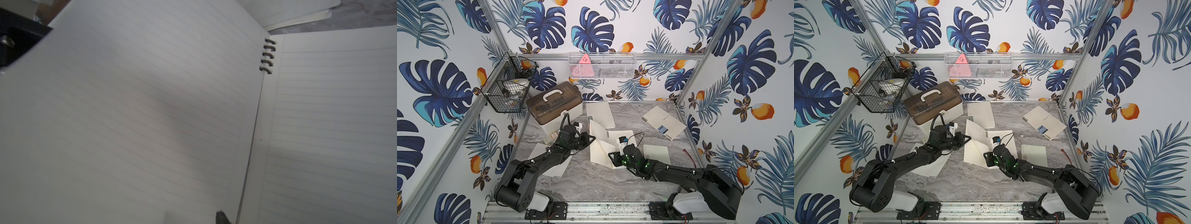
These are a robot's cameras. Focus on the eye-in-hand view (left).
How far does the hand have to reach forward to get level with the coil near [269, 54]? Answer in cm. Estimated 16.3 cm.
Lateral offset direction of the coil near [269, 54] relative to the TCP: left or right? Right.
